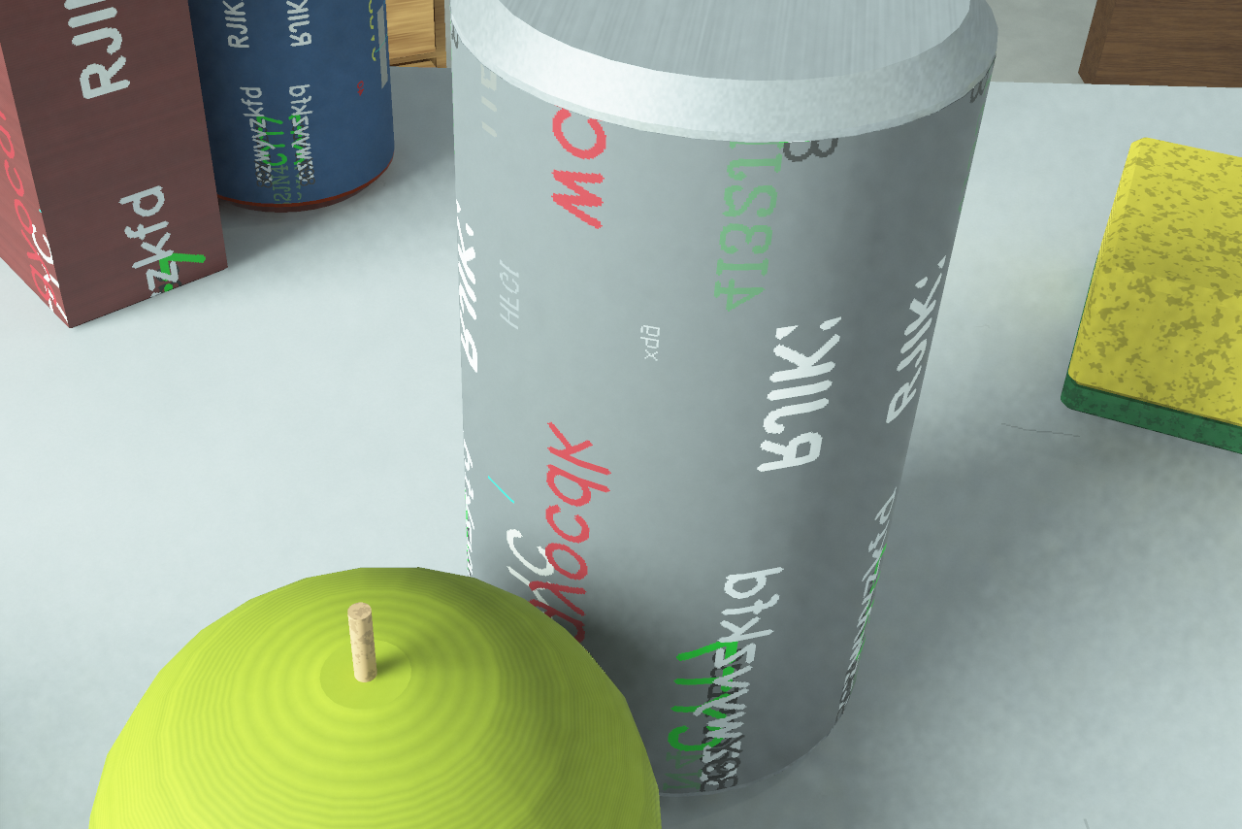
What is the distance between pixel [814, 227] and the can near [704, 335], measured point to point? (Unit: centimetres) No need to be exact.
Answer:
2 cm
How far does pixel [6, 55] lie from the point of view of this shot?
a) 27 cm
b) 19 cm
Answer:
a
what is distance of the can near [704, 335] to the camera
a) 10 cm
b) 17 cm
c) 6 cm
Answer:
b
Give me the depth of pixel [931, 126].
a) 28 cm
b) 16 cm
Answer:
b
